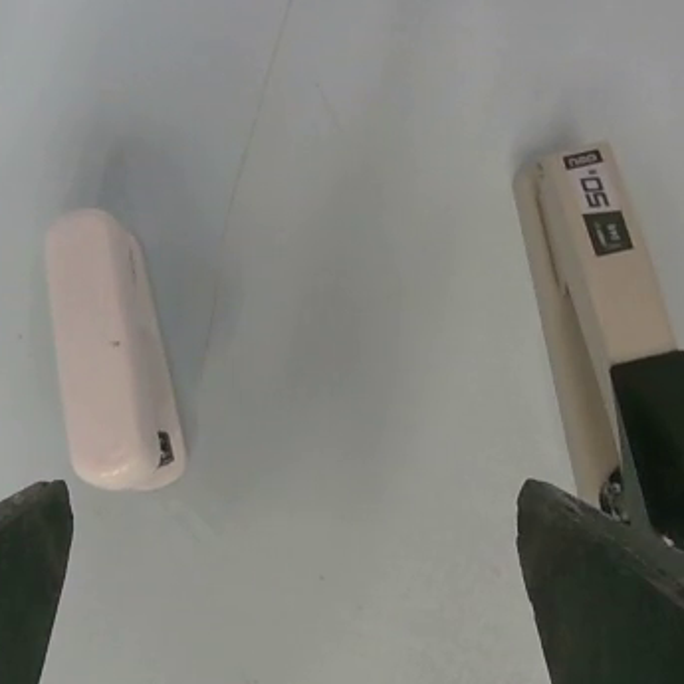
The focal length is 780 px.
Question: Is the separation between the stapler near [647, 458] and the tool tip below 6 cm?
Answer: No

